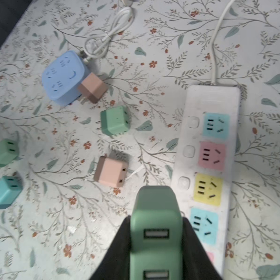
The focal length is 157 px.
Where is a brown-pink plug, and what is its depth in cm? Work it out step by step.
Pixel: (92, 88)
Opposite edges: (85, 97), (100, 79)
Size in pixels = √((100 - 85)² + (97 - 79)²) = 23 px
True size ≈ 4.4 cm
Depth = focal length · true size / size in pixels = 157 · 4.4 / 23 = 30.0 cm
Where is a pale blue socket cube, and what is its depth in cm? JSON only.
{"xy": [62, 77], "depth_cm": 33.2}
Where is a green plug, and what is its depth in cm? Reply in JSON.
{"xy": [154, 218], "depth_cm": 7.6}
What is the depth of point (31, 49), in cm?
44.0
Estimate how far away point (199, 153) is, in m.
0.221
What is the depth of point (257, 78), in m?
0.258
